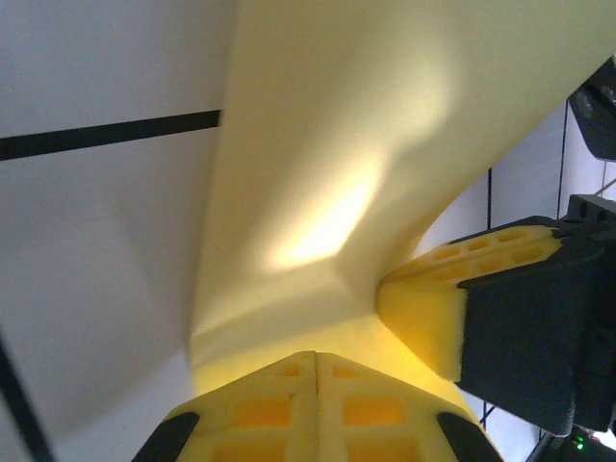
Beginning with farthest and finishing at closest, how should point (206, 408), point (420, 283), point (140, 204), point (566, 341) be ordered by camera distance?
point (420, 283) > point (566, 341) > point (140, 204) > point (206, 408)

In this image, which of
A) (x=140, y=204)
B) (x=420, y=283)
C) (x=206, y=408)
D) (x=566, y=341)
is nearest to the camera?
(x=206, y=408)

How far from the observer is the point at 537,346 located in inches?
4.40

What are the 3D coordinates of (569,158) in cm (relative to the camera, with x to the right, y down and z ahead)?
(18.2, -5.2, 26.1)

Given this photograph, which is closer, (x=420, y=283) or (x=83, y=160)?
(x=83, y=160)

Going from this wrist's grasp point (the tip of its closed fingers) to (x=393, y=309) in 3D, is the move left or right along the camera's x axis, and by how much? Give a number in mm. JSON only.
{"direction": "right", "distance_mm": 31}

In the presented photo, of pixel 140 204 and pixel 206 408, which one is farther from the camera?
pixel 140 204

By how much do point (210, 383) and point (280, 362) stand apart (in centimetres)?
3.5

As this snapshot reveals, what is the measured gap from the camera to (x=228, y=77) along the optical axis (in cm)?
9.5

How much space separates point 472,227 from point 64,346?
0.174 metres

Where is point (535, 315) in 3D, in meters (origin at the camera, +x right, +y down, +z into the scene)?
(0.067, 0.024, 0.110)

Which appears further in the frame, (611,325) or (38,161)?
(611,325)

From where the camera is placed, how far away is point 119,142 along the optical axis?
0.270 feet

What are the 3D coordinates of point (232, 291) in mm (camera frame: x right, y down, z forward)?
(-21, 16, 106)

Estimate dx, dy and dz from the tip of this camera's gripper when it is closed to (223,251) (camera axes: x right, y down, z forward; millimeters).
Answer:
(-24, -29, 9)

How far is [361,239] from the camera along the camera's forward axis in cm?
13.5

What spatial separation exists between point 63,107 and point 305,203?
0.065 meters

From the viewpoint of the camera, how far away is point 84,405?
0.285ft

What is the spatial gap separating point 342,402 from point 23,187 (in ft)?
0.241

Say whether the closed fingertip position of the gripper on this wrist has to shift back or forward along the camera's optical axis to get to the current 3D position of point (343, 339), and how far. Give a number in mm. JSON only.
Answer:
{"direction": "forward", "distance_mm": 46}

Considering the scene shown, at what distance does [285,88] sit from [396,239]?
0.241ft

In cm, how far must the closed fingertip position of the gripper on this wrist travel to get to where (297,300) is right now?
3.2

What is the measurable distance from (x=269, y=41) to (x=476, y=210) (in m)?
0.136

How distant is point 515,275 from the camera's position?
110 millimetres

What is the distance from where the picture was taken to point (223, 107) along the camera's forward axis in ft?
0.315

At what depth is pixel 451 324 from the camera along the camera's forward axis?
0.119 metres

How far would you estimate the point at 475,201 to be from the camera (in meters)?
0.186
